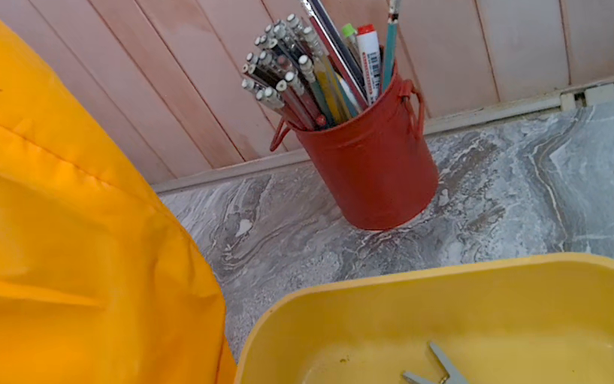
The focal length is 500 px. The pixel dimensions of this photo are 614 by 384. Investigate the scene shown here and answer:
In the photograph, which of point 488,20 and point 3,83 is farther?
point 488,20

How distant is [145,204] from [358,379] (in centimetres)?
19.0

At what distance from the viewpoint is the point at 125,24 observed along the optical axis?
54.9 cm

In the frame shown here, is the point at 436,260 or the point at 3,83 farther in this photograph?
the point at 436,260

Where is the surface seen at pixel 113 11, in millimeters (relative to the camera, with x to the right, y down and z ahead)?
(-214, -185, 539)

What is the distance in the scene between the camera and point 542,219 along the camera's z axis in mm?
385

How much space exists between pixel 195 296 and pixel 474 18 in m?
0.345

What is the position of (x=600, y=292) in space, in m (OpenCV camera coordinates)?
(0.159, 0.052, 0.292)

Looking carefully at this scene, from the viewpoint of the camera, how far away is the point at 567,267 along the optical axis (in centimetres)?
29.0

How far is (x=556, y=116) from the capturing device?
1.448 ft

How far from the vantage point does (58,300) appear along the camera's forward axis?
331 millimetres

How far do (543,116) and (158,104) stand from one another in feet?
1.405

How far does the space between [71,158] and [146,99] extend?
0.371 m

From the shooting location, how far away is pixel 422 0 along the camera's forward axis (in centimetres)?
47.6

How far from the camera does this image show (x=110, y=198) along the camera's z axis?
282mm

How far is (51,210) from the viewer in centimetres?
27.2

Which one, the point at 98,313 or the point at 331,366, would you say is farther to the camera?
the point at 331,366

